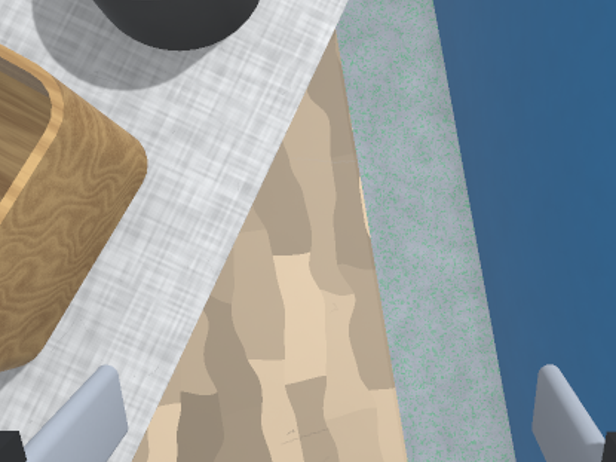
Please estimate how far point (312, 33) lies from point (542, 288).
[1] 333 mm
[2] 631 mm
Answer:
2
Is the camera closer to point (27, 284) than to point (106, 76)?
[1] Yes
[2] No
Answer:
1
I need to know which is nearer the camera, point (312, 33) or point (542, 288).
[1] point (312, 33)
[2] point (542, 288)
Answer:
1
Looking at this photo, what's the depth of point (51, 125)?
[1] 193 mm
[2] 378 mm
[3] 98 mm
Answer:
1
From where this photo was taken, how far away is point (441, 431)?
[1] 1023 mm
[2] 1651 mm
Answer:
1
